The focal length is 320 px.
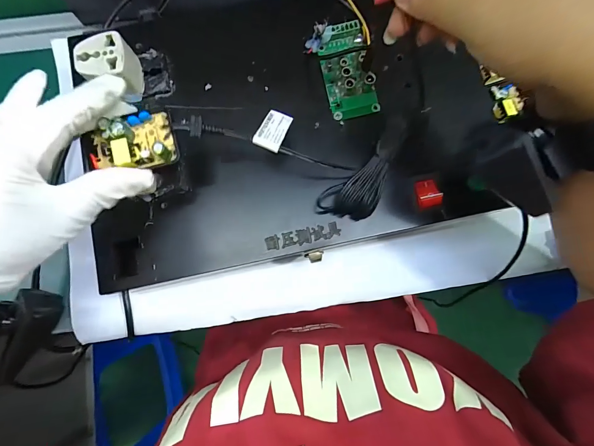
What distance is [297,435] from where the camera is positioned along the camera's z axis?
0.197 meters

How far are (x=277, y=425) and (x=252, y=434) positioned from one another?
1.6 centimetres

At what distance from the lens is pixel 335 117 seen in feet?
0.877

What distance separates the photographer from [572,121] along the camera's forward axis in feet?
0.522

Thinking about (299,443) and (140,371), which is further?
(140,371)

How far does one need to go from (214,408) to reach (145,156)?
6.83 inches

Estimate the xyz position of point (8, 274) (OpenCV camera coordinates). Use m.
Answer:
(-0.157, 0.028, 0.174)

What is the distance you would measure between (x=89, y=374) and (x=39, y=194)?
546 mm

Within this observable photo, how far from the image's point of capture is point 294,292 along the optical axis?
0.309m

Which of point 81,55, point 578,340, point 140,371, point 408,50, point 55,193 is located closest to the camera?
point 55,193

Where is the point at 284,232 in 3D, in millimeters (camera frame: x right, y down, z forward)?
(-10, 8, 258)

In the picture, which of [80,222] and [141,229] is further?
[141,229]

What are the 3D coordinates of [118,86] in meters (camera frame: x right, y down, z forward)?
(-0.105, -0.080, 0.188)

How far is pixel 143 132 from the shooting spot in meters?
0.213

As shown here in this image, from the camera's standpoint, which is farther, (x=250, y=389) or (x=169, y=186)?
(x=169, y=186)

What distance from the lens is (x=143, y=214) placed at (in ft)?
0.847

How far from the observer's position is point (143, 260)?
25.5 centimetres

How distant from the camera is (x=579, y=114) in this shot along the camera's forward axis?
0.509 ft

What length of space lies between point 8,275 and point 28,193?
0.048m

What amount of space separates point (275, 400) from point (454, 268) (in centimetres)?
19.0

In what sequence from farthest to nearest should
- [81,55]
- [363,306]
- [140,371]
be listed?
[140,371] → [363,306] → [81,55]

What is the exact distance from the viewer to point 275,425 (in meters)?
0.201

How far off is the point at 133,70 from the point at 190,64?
1.83 inches
